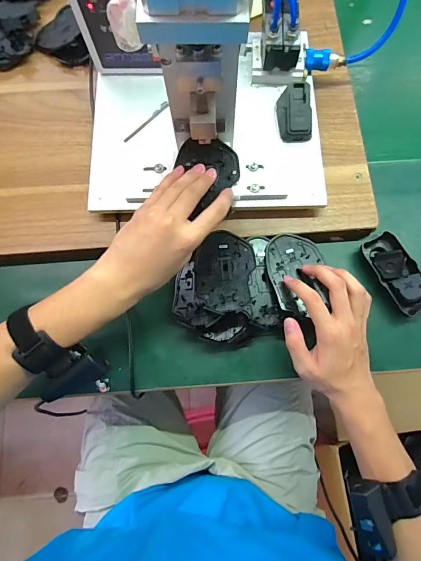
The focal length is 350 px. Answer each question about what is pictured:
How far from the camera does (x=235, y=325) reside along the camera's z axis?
0.43 meters

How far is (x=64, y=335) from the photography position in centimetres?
34.3

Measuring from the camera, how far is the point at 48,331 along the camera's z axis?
1.106 ft

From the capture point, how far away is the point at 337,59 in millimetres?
459

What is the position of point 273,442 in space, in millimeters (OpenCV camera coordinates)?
(99, 252, 542)

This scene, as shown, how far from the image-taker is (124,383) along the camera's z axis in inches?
17.77

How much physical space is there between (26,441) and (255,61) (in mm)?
1219

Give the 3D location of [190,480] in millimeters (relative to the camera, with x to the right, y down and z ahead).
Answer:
(-29, 302, 530)

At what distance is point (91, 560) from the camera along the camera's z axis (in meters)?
0.36

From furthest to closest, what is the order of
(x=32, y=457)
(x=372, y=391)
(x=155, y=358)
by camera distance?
(x=32, y=457), (x=155, y=358), (x=372, y=391)

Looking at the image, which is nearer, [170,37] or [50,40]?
[170,37]

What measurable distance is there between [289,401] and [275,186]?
0.34 m

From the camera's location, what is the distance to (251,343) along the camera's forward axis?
1.496ft

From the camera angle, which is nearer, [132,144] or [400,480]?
[400,480]

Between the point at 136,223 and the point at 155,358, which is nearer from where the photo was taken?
the point at 136,223

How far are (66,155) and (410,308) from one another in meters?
0.51

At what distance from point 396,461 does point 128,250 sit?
367 mm

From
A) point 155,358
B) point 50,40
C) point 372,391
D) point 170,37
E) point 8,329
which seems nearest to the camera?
point 170,37

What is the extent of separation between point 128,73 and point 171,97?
0.649ft

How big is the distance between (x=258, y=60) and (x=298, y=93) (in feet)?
0.28

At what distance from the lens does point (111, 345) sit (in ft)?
1.47

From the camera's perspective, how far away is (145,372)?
1.461 ft

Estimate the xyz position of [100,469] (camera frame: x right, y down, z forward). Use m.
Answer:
(-0.167, 0.288, 0.540)
